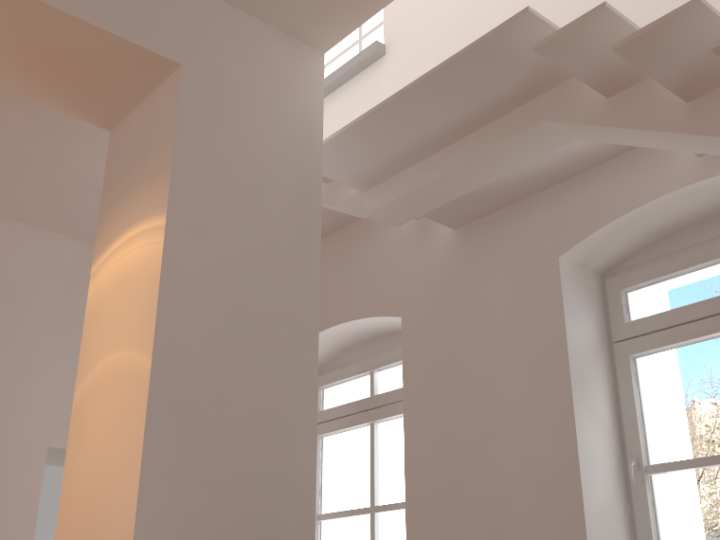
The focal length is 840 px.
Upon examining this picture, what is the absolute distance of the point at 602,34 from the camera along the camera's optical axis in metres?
2.86

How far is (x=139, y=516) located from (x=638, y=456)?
2.31 meters

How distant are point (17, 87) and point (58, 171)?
1.49 meters

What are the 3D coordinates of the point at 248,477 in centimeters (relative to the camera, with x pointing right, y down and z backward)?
(-38, 72, -290)

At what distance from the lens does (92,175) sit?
4.87 metres

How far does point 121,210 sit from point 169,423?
100 centimetres

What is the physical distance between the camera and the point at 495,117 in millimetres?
3634

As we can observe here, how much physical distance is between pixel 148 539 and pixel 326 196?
2334 mm

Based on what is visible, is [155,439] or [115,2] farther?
[115,2]

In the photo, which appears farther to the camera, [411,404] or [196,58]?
[411,404]

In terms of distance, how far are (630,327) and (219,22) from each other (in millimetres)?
2353

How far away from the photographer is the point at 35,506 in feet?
16.3

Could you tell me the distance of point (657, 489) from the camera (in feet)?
13.2

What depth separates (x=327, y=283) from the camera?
18.0 feet

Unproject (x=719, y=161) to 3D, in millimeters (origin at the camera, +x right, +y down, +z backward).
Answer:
(1505, -454, -3529)

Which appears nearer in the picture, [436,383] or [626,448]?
[626,448]

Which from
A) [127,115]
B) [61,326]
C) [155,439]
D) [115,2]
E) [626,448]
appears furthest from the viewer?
[61,326]

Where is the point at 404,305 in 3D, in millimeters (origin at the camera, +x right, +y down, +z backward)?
(254, 205, -4841)

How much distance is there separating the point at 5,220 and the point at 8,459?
1510 mm

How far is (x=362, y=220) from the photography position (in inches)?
211

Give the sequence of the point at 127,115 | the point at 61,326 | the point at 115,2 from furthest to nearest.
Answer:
the point at 61,326 → the point at 127,115 → the point at 115,2

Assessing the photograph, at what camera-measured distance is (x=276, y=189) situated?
339 cm

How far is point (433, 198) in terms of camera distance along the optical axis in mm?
4052
